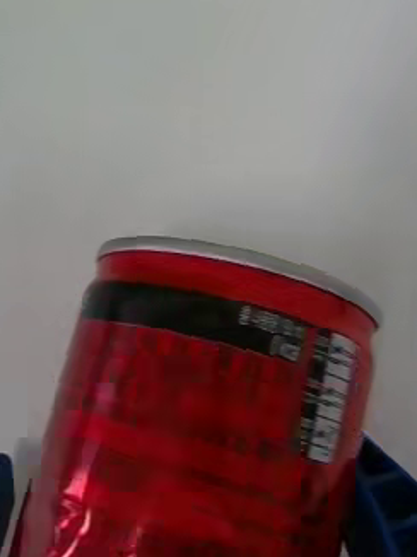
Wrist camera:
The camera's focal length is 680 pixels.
The surface at (x=332, y=364) is less than 8.3 centimetres from camera, true?
no
Is the camera more than 21 centimetres away from the small red metal drink can seen at (x=183, y=513)?
no
Which has the larger depth value, the surface at (x=147, y=64) or the surface at (x=137, y=320)?
the surface at (x=147, y=64)
Which has more distance from the camera: the surface at (x=279, y=299) or the surface at (x=272, y=229)?
I think the surface at (x=272, y=229).
Depth estimate for the surface at (x=204, y=371), please. Report lengths in cm.
Its depth is about 9.9 centimetres.
Give the depth of the surface at (x=229, y=523) relative to the camera. Report lengths in cm.
It's 9.5 centimetres away.
So how far is the surface at (x=272, y=229) from the small red metal drink can seen at (x=183, y=513)? Report lengths in cm.
It comes to 7.7 centimetres.
